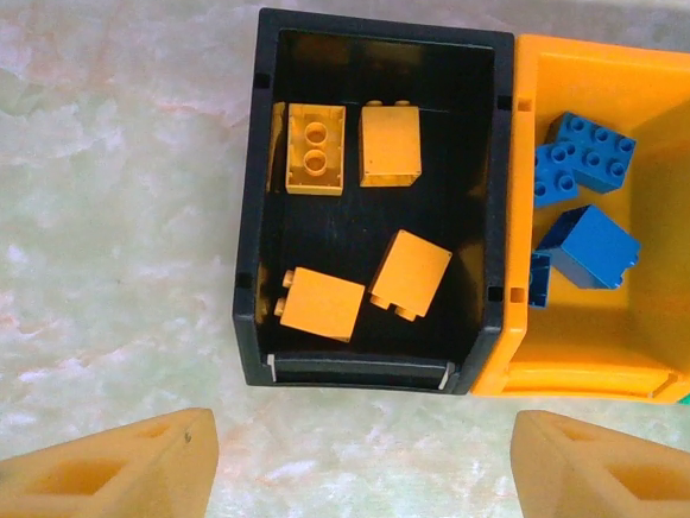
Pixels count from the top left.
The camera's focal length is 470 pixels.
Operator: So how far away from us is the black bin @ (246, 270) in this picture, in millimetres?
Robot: 205 mm
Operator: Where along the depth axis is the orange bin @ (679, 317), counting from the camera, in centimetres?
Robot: 24.7 cm
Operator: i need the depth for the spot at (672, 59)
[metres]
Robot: 0.219 m
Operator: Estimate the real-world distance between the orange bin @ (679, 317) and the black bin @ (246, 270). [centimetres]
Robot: 23.1 cm
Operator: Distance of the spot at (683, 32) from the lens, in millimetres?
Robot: 304 mm
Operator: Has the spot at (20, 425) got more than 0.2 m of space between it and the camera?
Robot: Yes
